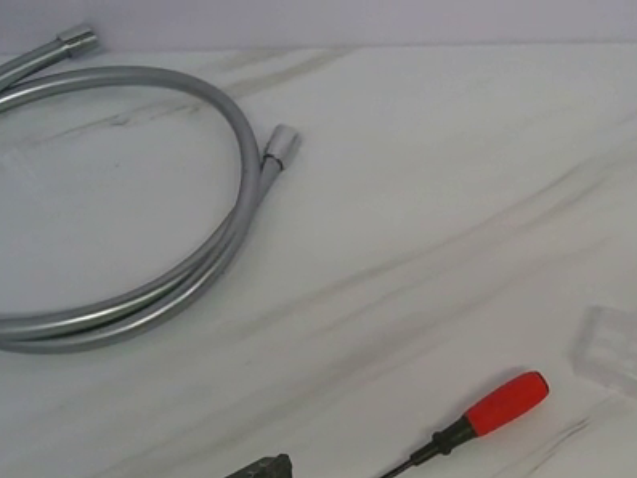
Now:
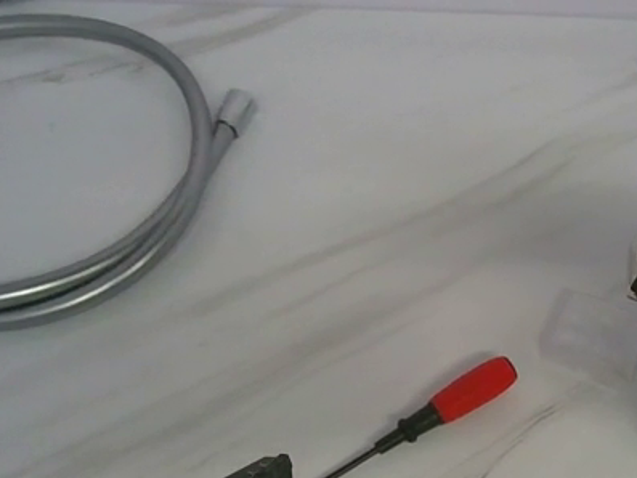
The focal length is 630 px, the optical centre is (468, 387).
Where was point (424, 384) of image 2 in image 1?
[458, 399]
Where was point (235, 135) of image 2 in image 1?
[281, 167]
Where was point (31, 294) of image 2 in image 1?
[94, 318]
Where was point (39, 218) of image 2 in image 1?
[103, 250]
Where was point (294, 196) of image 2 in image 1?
[335, 222]
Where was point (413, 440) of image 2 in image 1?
[447, 452]
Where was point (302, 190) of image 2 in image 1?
[343, 216]
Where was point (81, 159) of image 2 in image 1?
[141, 195]
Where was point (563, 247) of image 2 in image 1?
[595, 265]
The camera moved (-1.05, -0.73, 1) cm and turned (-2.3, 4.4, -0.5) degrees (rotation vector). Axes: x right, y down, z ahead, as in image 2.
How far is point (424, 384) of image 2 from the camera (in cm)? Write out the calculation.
Same point in image 1: (458, 399)
Lens distortion: small
Corrected for the turn = (458, 399) rotated by (2.3, -4.4, 0.5) degrees = (409, 373)
Disparity in x = 409 - 424 = -15 px
Pixels from centre = 409 - 468 = -59 px
Depth = (focal length × move right - pixels from centre × move ahead) / disparity = (630 × (-1.05) - (-59) × 1) / (-15) = (-661.5 - (-59)) / (-15) = -602.5 / (-15) = 40.2 cm
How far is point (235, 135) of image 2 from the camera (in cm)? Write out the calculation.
Same point in image 1: (281, 167)
Lens distortion: small
Corrected for the turn = (281, 167) rotated by (2.3, -4.4, 0.5) degrees = (226, 130)
Disparity in x = 226 - 235 = -9 px, too small to triangulate
Depth ≈ 46.4 cm
